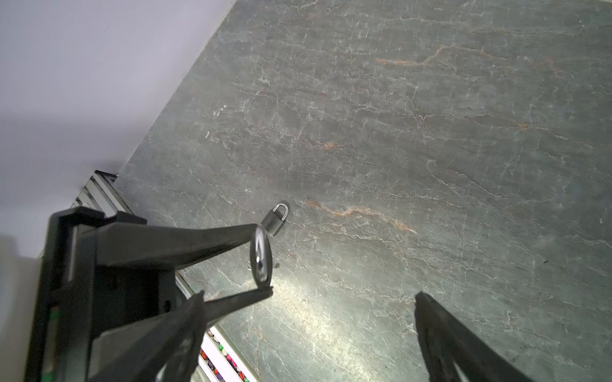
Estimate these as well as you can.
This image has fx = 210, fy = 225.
The depth of point (177, 229) is 12.3 centimeters.
Relative to the camera, point (373, 88) sits at a depth of 37.5 centimeters.
The distance from point (130, 353) to point (373, 88) is 40.7 centimeters.
Straight-line distance, point (221, 25) to point (222, 289): 57.0 centimeters.
